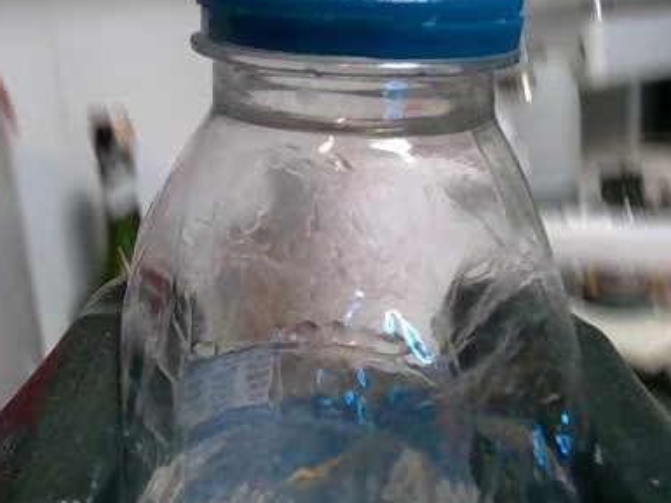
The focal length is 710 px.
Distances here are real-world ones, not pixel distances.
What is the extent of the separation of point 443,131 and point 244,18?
0.02 m

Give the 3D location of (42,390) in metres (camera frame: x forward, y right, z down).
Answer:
(0.067, -0.028, 0.014)

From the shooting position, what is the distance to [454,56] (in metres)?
0.06

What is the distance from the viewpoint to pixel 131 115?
639mm

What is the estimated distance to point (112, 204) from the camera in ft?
1.81

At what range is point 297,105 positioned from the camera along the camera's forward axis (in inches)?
2.64

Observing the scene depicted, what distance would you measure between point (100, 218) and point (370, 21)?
2.012ft

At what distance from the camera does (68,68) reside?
596 millimetres

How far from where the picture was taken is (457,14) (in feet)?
0.20

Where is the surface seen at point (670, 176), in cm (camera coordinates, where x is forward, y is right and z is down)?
(80.1, 35.6, -8.1)

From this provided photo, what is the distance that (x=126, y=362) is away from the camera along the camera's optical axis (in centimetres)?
7.0

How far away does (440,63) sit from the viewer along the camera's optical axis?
6.4 centimetres

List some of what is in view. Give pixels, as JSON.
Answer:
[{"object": "clear water bottle", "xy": [351, 336]}]

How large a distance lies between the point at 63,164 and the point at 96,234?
0.07 metres
